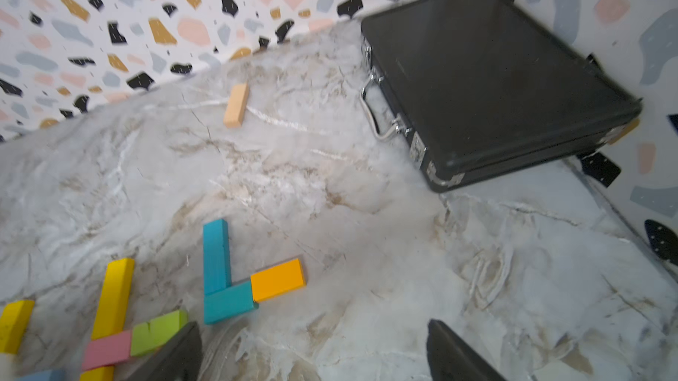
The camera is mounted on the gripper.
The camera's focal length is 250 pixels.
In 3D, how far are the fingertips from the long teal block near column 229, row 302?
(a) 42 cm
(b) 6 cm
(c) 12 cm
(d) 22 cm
d
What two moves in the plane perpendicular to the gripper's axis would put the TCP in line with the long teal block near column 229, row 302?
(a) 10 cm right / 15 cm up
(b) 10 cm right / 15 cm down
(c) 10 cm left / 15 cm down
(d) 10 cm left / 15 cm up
c
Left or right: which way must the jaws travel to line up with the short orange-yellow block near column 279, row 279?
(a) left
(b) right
a
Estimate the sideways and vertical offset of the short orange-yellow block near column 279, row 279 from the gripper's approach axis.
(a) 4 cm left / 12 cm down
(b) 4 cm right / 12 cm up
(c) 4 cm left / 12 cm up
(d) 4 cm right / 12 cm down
a
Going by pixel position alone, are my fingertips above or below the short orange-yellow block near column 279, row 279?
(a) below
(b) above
a
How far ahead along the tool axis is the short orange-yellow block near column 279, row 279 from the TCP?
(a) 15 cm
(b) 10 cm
a
